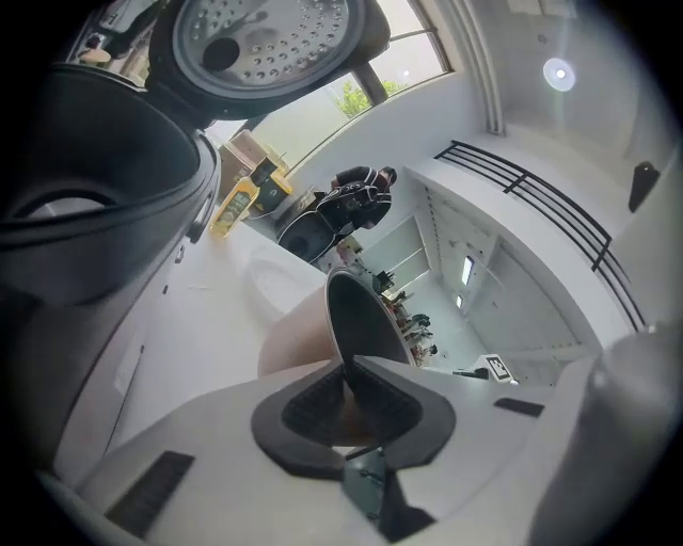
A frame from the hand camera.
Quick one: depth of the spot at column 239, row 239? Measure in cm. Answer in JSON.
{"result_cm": 36.3}
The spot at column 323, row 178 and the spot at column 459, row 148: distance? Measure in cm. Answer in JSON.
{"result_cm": 271.5}
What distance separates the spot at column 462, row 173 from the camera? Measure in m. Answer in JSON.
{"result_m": 1.841}
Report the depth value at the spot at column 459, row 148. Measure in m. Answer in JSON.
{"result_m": 2.231}
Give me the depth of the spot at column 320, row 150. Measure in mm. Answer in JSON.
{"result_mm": 2057}
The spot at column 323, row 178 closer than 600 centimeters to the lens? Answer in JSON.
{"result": true}
